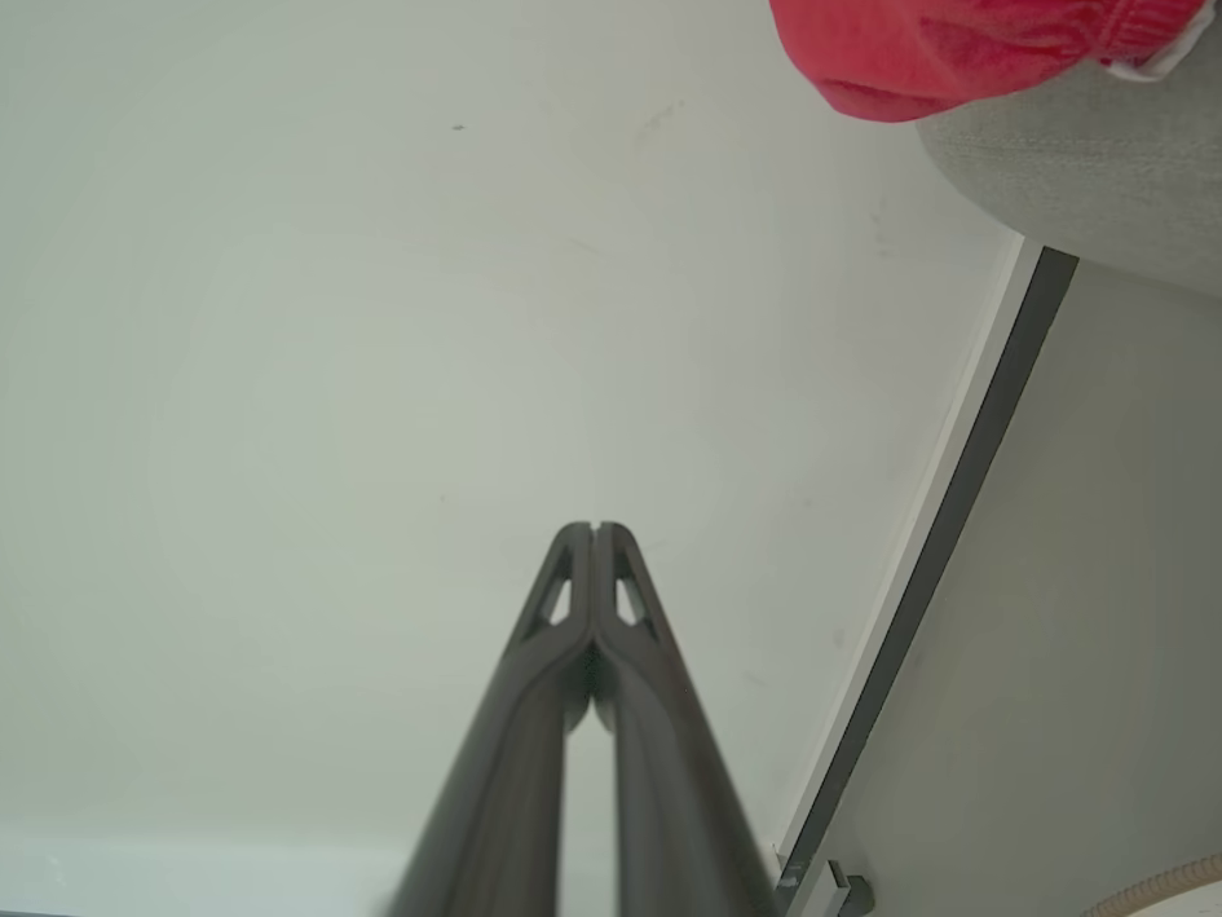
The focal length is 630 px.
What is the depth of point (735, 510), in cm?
72.3
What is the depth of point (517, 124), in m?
0.523
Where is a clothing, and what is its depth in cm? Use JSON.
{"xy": [967, 38], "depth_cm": 16.3}
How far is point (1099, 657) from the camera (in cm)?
55.7
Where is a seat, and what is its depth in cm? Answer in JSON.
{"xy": [1199, 206], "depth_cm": 19.0}
